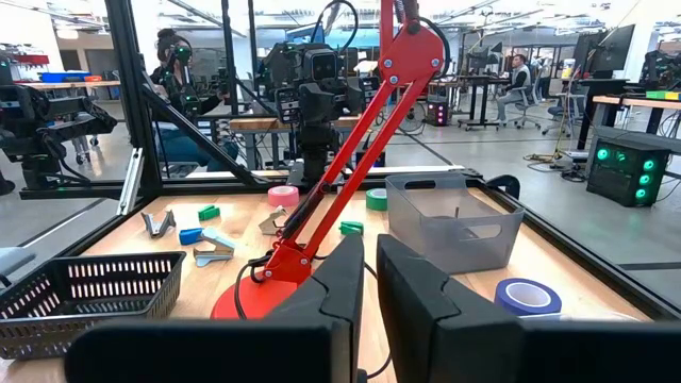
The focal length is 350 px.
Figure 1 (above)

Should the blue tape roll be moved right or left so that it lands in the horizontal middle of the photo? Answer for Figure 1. left
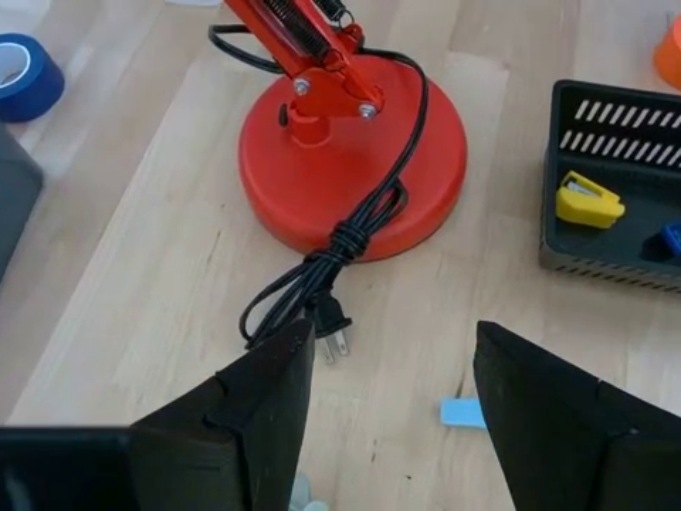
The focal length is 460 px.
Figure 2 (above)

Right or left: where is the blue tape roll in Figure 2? left
